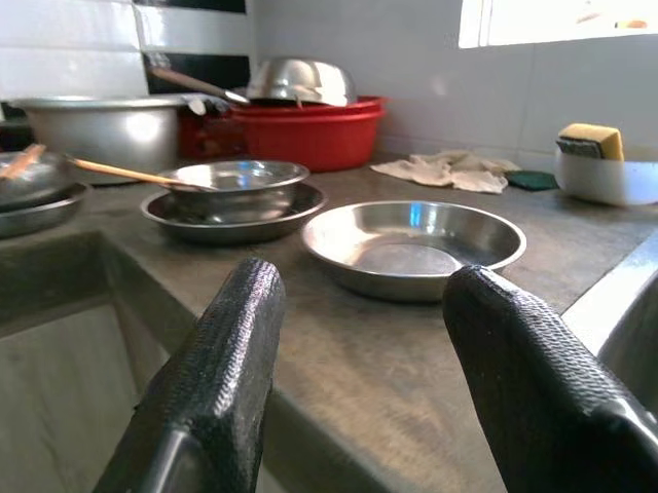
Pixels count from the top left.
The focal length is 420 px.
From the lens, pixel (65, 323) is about 450 millimeters away.
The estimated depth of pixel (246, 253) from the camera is 368 millimeters.
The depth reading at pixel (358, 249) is 362 millimeters.
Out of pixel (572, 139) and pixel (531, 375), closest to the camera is pixel (531, 375).
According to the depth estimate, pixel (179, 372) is 61 millimeters from the camera.
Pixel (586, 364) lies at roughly 60 millimeters from the camera.
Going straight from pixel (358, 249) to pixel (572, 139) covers 310 millimeters.
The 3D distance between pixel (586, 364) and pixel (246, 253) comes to 327 millimeters.
